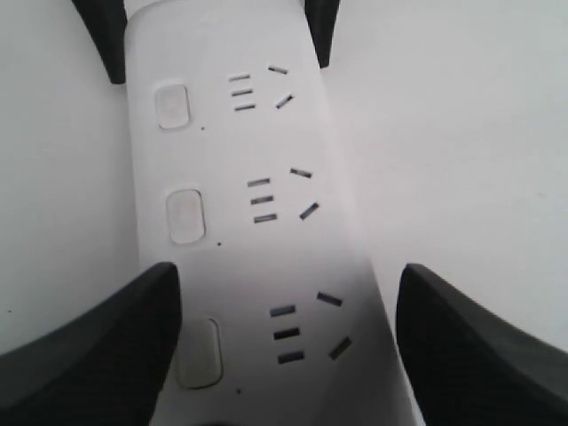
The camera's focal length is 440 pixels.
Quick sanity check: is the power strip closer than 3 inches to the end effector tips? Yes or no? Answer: yes
